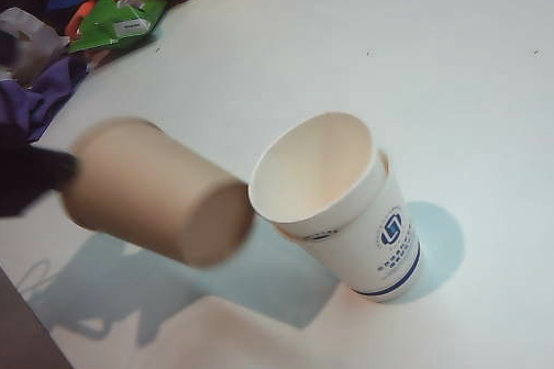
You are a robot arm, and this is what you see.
If this photo were mirrored horizontally, would the brown cup @ [142, 189] appear to the right or left of the inner white cup @ [321, 172]?
Right.
To check whether a tray fits between them, you run a ruler from the brown cup @ [142, 189] toward the inner white cup @ [321, 172]. Which way in the picture does it point, left or right?
Right.
